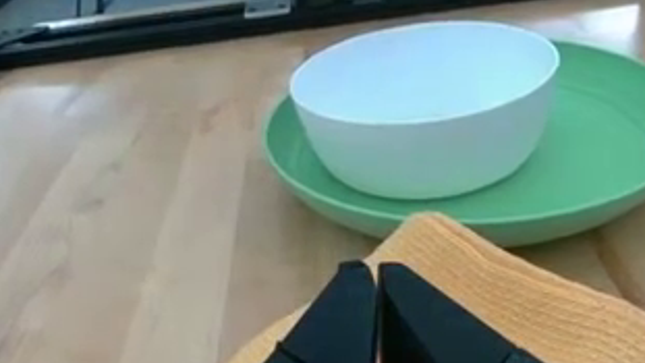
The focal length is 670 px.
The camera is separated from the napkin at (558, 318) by 220mm.
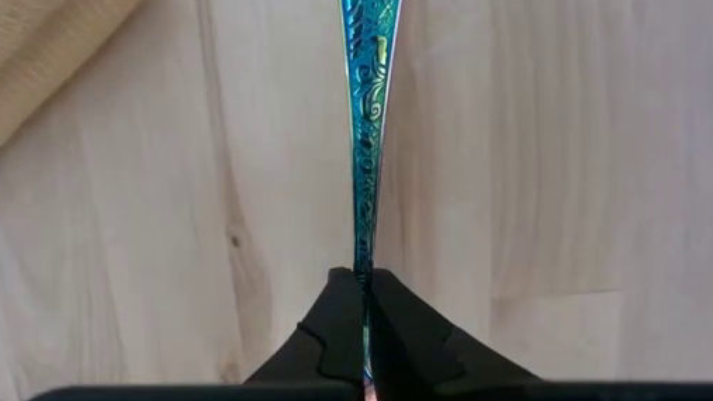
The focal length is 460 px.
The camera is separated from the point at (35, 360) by 163mm.
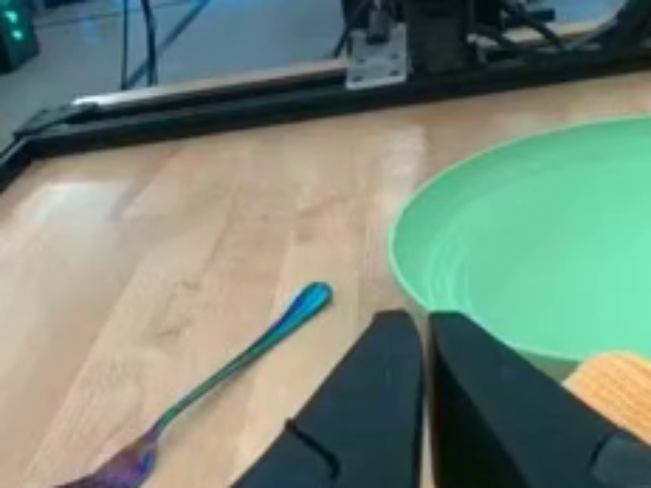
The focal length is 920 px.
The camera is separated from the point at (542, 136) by 528mm.
